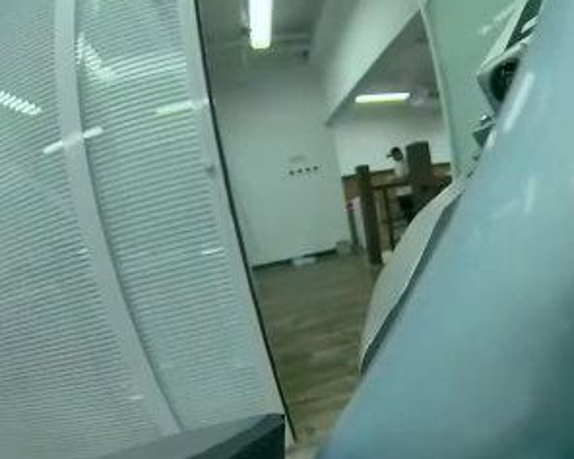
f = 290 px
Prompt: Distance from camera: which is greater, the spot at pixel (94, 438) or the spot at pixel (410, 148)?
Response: spot at pixel (410, 148)

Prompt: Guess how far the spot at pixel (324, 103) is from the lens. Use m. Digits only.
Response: 4.78

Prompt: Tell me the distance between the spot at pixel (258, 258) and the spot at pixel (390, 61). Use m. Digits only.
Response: 3.42

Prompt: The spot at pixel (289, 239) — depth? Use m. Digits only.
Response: 4.91

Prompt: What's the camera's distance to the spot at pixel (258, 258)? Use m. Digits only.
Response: 4.86

